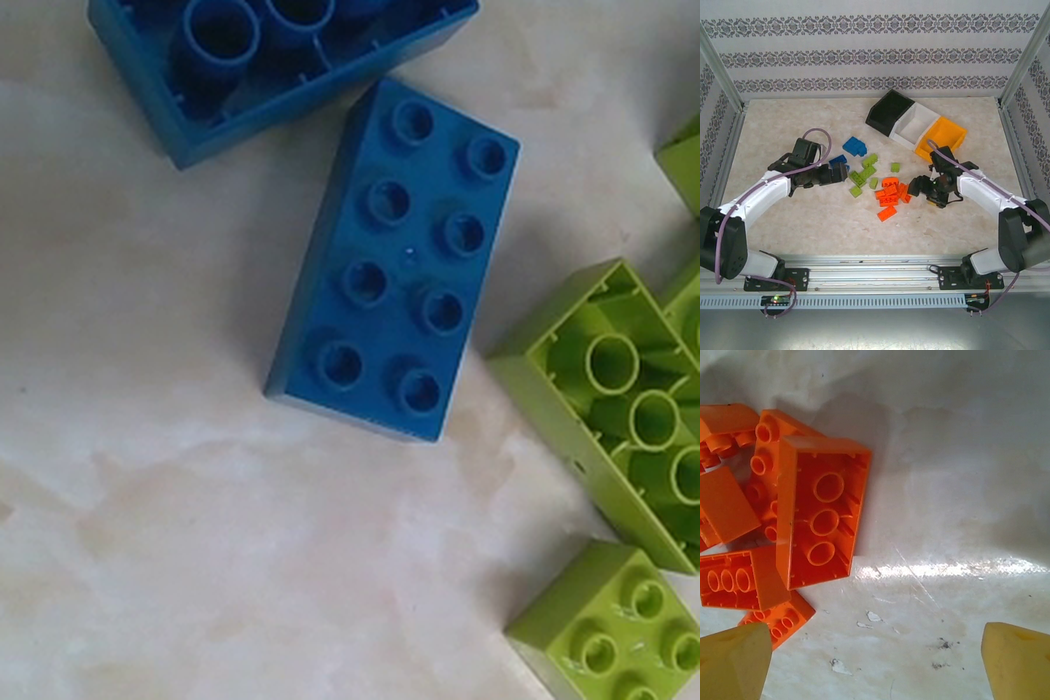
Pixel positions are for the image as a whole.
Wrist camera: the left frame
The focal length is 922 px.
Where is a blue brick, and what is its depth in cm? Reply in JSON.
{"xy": [395, 262], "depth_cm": 17.5}
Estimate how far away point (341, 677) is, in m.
0.191
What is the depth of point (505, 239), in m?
0.205
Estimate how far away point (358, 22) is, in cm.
17.4
